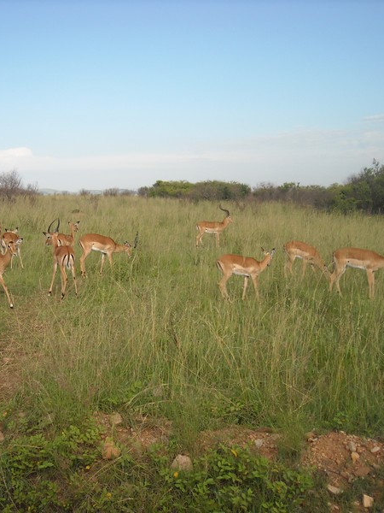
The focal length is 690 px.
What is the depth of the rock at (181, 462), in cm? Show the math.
Edge pixels: (170, 465), (192, 465)
True span ≈ 14.3 cm
Span in pixels = 192 − 170 = 22 px
Depth = focal length × true span ÷ span in pixels = 690 × 14.3 ÷ 22 = 448.5 cm
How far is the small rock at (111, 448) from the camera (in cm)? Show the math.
Edge pixels: (110, 437), (110, 460)
True span ≈ 15.4 cm
Span in pixels = 460 − 437 = 23 px
Depth = focal length × true span ÷ span in pixels = 690 × 15.4 ÷ 23 = 462.0 cm
